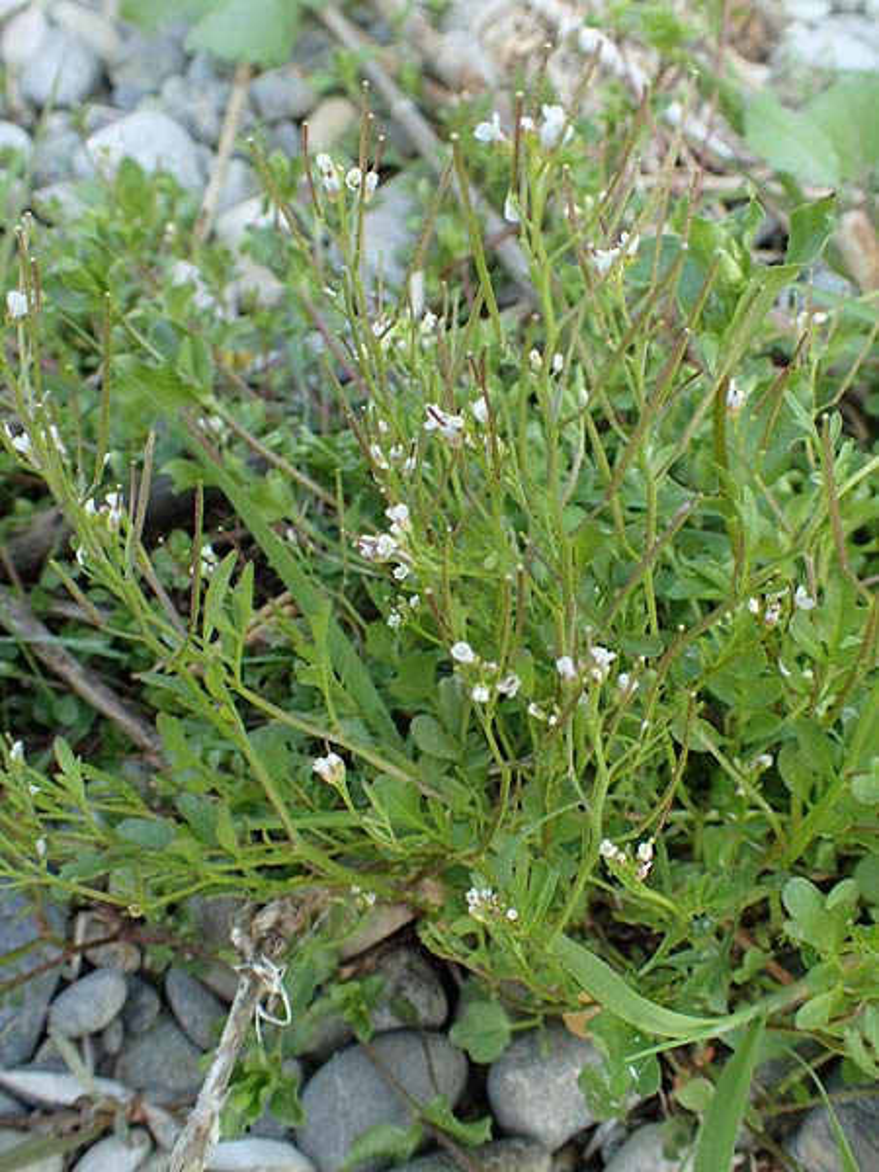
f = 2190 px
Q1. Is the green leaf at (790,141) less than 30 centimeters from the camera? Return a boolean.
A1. False

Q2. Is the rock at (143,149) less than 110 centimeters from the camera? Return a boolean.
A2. True

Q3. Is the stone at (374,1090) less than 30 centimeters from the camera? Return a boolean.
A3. False

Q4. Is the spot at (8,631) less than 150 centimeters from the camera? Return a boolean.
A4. True

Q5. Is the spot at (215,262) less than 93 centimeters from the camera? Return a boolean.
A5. True

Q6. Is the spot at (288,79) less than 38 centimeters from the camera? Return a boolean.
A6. False

